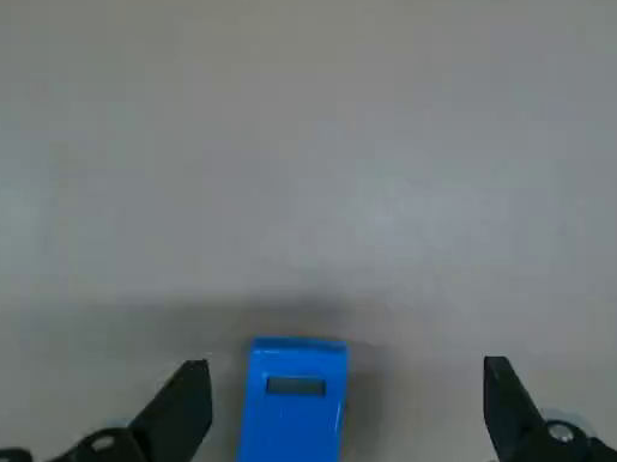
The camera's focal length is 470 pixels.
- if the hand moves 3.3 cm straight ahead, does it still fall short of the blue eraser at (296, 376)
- Yes
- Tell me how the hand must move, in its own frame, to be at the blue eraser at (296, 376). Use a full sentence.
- Go 3.4 cm to the left, 4.8 cm down and 8.2 cm forward.
